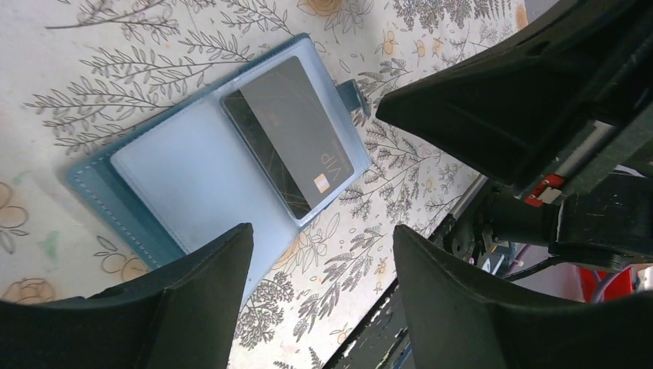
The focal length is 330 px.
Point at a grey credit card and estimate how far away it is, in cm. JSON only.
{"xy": [275, 111], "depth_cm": 19.0}
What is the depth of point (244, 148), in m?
0.18
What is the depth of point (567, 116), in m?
0.14
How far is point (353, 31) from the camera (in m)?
0.25
